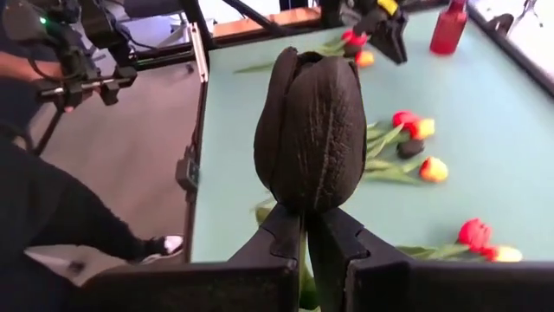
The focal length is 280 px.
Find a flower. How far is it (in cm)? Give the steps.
Location: (434, 170)
Edges: (430, 181), (438, 159)
Size in pixels = sqrt((438 - 430)^2 + (181 - 159)^2) = 23 px
Actual size: about 4.0 cm
Depth = focal length * actual size / size in pixels = 280 * 4.0 / 23 = 48.7 cm
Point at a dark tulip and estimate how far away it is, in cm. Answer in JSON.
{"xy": [310, 130], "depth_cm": 8.1}
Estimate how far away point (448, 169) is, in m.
0.50
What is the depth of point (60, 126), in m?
2.08
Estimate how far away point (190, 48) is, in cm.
83.2
